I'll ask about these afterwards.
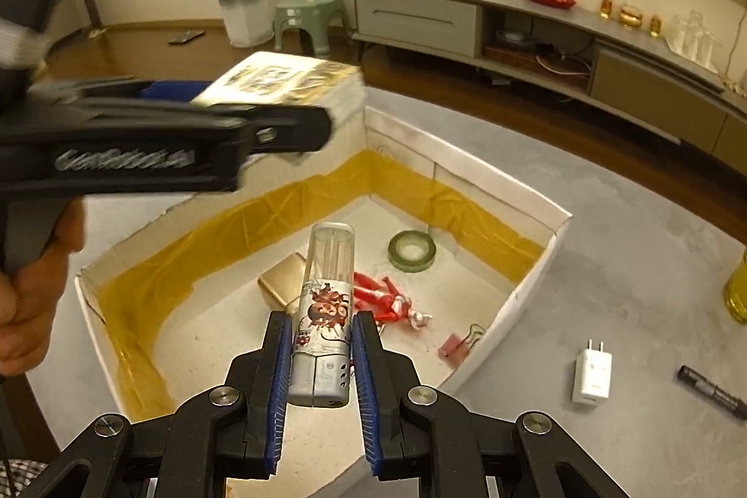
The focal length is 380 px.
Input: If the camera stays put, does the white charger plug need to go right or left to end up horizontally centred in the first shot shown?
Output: Left.
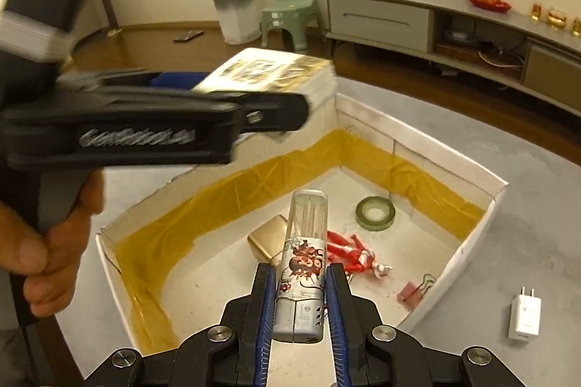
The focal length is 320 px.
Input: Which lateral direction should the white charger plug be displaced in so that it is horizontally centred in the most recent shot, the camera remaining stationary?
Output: Left.
